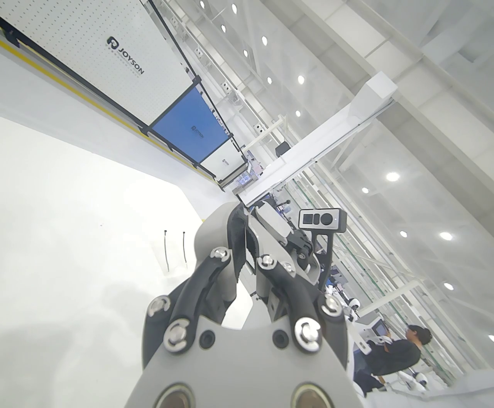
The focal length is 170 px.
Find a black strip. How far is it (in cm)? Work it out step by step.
Position in the image: (196, 81)
Edges: (153, 126), (199, 77)
Span in the image = √((199 − 153)² + (126 − 77)²) = 67 px
Physical span ≈ 79.0 cm
Depth = focal length × physical span ÷ span in the image = 170 × 79.0 ÷ 67 = 200.4 cm
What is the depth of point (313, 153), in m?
3.007
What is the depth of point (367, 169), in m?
3.486
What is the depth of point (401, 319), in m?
4.211
